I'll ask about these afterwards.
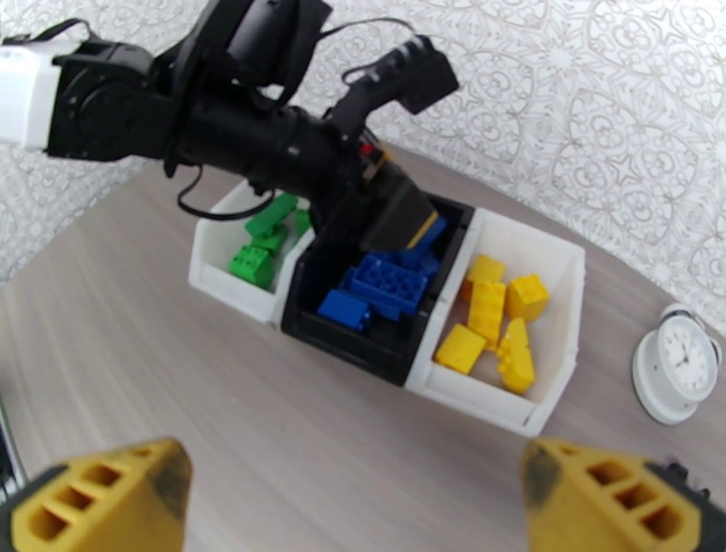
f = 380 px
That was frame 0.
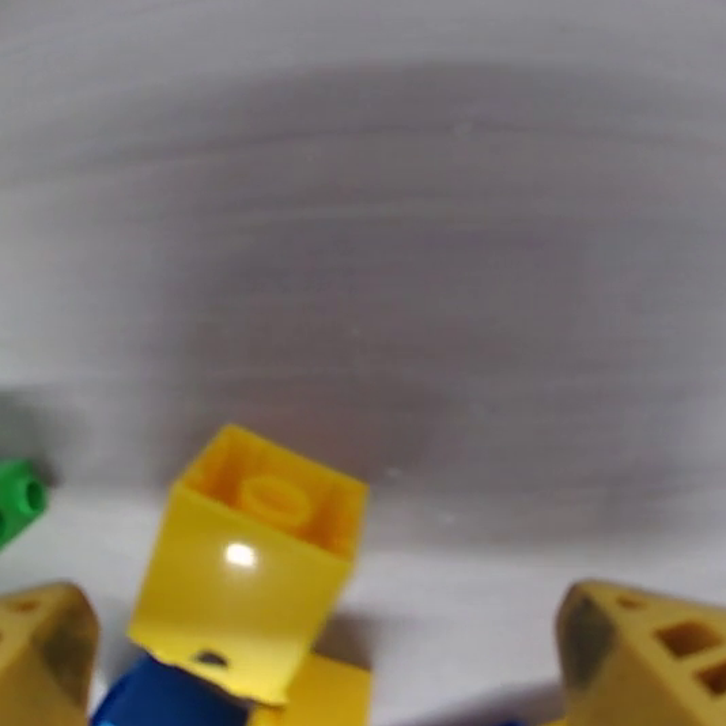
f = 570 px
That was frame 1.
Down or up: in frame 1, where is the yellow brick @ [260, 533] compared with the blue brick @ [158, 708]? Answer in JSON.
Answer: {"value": "up"}
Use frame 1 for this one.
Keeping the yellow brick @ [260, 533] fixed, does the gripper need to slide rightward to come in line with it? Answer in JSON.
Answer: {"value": false}
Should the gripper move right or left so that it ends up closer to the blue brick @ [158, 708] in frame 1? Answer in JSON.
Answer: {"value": "left"}
